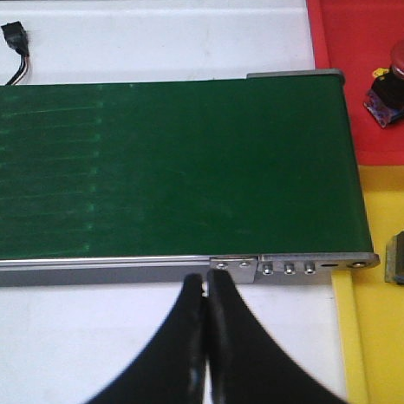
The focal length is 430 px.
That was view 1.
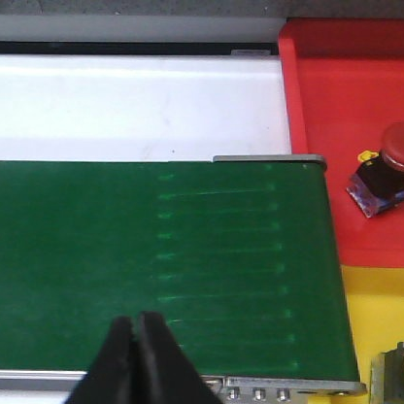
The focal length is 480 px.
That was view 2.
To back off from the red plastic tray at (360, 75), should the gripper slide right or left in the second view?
left

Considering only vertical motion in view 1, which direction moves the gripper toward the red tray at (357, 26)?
up

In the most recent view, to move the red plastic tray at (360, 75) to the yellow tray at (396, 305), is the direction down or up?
down

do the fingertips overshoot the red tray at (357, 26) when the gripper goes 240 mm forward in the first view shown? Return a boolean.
false

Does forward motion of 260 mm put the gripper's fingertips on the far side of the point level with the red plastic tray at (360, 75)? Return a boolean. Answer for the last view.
false

